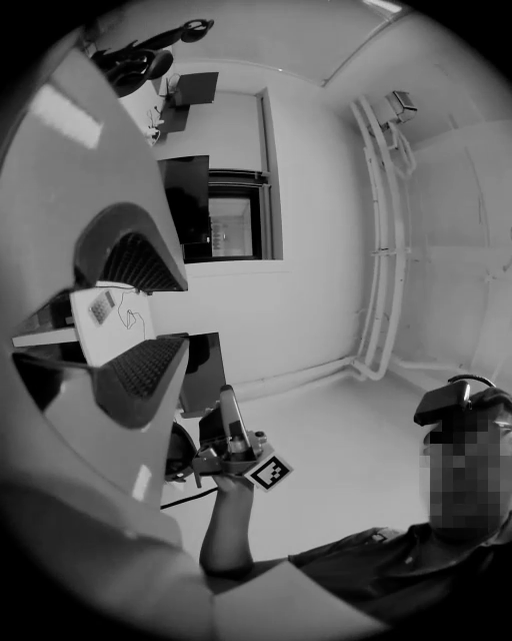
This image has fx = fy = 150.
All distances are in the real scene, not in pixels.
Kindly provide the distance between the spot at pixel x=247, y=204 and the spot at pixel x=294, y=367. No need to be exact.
The distance is about 1.6 m.
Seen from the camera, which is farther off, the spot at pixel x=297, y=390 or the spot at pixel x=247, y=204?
The more distant is the spot at pixel x=297, y=390.
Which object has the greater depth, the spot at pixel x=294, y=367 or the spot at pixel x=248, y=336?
the spot at pixel x=294, y=367
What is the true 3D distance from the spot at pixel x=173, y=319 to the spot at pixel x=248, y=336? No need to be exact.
roughly 0.6 m
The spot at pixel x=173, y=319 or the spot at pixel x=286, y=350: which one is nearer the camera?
The nearer one is the spot at pixel x=173, y=319.
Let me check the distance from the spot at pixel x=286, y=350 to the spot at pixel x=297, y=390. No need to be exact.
Around 0.5 m.
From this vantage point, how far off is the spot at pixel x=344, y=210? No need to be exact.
1.2 m or so.
